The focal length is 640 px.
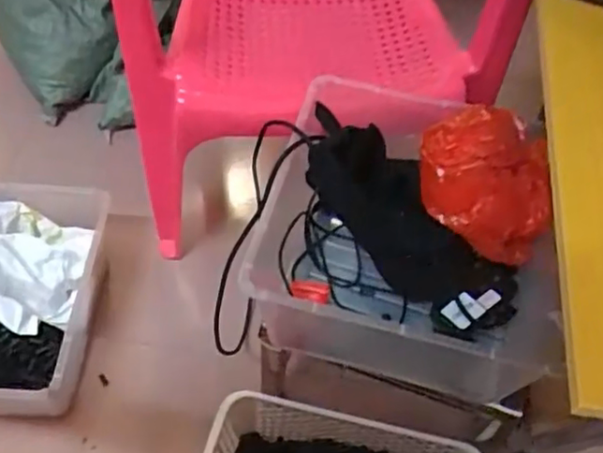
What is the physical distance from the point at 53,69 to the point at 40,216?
333 mm

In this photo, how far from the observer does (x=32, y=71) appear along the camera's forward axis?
1.099m

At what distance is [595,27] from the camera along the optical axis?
470 millimetres

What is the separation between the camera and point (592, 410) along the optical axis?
0.319 meters

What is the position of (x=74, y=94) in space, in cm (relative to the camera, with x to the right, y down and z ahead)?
(-40.0, -23.3, 111.8)

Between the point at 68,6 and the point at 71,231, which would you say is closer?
the point at 71,231

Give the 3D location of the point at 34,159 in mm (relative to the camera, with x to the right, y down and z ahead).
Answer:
(-589, -148, 1400)

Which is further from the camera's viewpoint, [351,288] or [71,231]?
[71,231]

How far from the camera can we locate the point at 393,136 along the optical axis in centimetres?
75.5

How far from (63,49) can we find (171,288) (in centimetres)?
46.7

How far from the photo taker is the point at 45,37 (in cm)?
106.0

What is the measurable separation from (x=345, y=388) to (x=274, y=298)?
1.228 ft

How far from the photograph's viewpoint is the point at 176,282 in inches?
36.67

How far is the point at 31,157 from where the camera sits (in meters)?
1.398

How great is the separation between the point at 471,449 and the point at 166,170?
51.8 centimetres

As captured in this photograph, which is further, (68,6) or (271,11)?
(68,6)

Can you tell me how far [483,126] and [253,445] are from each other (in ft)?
1.575

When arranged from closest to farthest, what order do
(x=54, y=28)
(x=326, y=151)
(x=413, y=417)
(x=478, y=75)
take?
(x=326, y=151) < (x=478, y=75) < (x=413, y=417) < (x=54, y=28)

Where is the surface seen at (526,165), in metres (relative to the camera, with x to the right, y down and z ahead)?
(0.233, -0.064, 0.659)

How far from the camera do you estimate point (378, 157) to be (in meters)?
0.707

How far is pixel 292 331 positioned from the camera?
0.605 m

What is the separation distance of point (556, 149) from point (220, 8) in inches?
23.63

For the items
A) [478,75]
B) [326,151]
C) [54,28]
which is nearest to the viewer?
[326,151]
